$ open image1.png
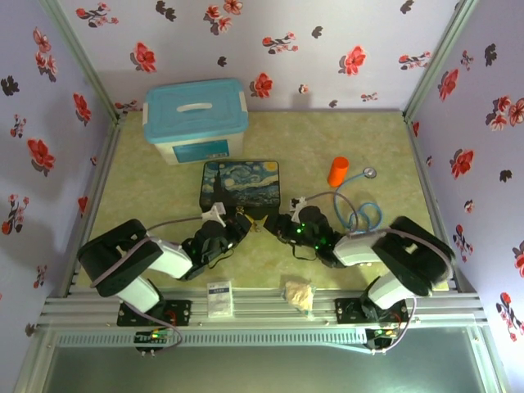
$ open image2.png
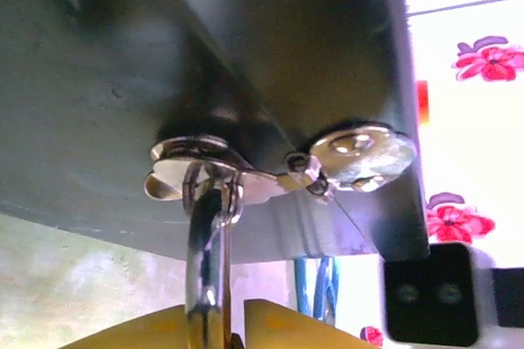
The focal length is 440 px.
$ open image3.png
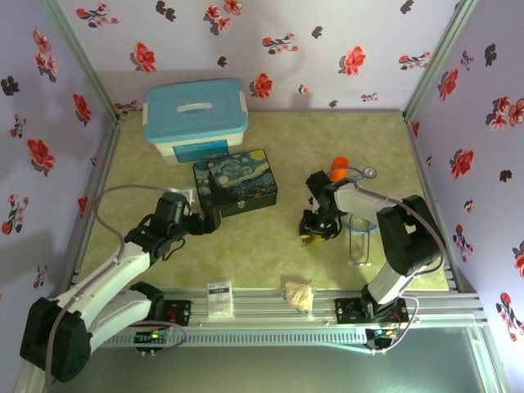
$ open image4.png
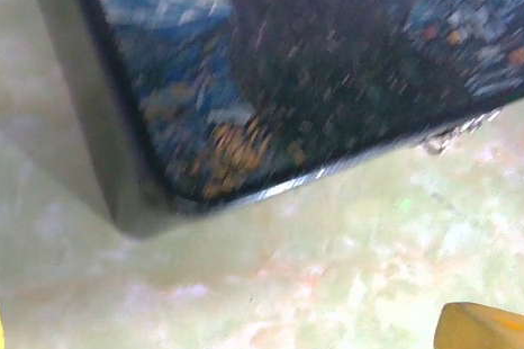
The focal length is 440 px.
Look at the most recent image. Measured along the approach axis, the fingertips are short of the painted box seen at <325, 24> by 0.070 m.
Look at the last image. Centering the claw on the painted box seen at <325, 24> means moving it 0.032 m right and 0.042 m up.
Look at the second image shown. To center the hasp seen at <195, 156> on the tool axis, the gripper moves 0.004 m left and 0.033 m up.
